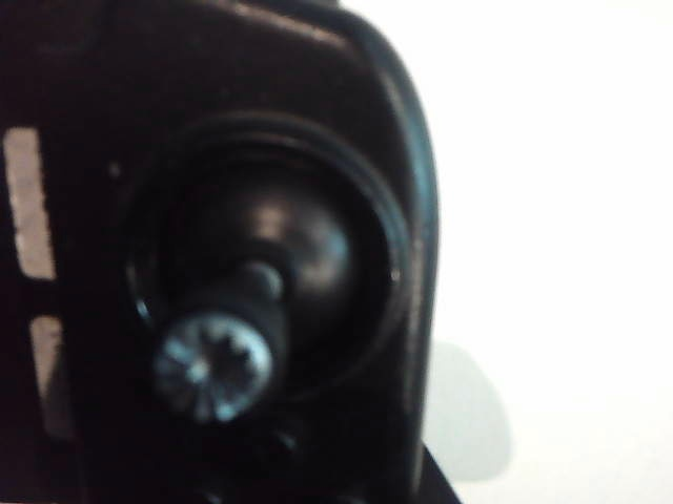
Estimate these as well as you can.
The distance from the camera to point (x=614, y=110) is 83 mm.
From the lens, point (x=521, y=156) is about 85 mm away.
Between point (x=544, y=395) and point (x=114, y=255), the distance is 88 mm.
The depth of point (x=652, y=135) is 84 mm.
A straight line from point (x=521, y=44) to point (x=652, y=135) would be 29 mm long.
